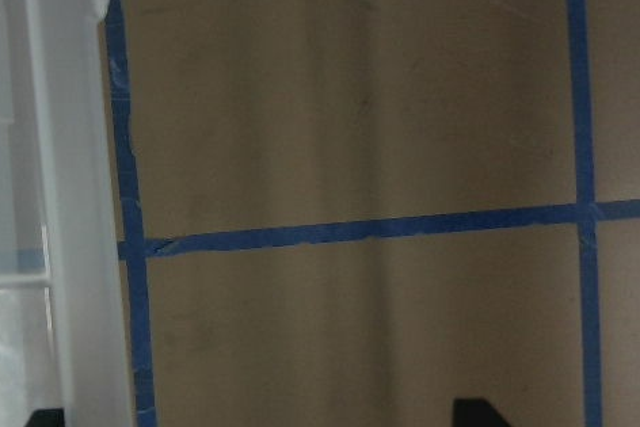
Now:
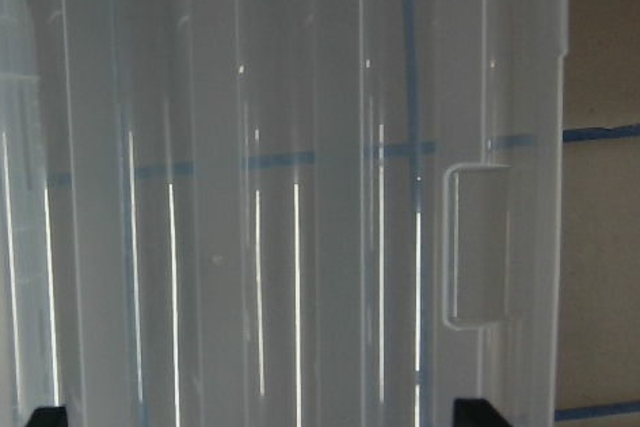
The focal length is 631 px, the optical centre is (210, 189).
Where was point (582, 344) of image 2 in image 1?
out of view
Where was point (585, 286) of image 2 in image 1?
out of view
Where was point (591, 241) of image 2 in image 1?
out of view
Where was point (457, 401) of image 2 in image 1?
on the gripper
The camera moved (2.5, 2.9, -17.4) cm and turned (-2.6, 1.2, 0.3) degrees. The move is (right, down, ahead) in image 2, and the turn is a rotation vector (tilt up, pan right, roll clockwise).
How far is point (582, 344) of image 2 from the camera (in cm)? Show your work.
Match in image 1: out of view, so can't triangulate
Depth by eye ~ 53.9 cm
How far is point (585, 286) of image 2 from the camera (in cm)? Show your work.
Match in image 1: out of view, so can't triangulate
Depth by eye ~ 53.3 cm
